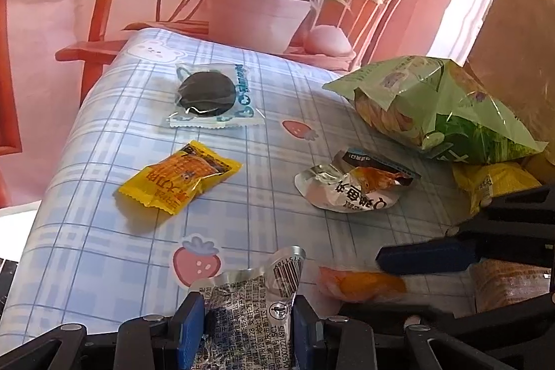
1. To pick up the black cookie at (x=207, y=93), how wide is it across? Give it in m.
0.043 m
2. depth check: the yellow packet at (x=169, y=184) vs the black cookie at (x=207, y=93), which is farther
the black cookie
